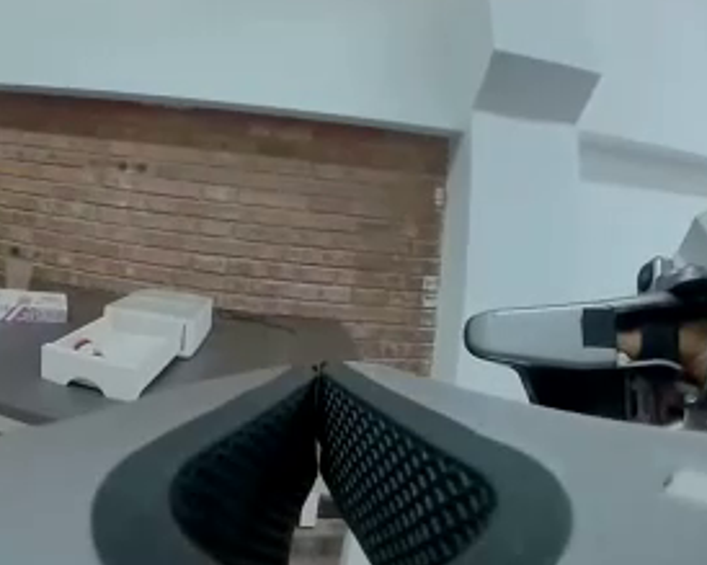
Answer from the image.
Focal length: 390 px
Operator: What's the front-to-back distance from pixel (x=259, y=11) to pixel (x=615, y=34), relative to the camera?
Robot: 0.20 m.
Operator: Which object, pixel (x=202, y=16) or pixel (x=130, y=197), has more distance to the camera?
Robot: Pixel (x=130, y=197).
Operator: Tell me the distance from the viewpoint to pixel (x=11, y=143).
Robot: 1.09 m.
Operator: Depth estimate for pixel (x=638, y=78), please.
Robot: 1.28 m.
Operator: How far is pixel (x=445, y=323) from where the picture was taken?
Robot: 1.36 m.
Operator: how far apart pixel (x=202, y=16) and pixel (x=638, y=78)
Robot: 1.74 m.
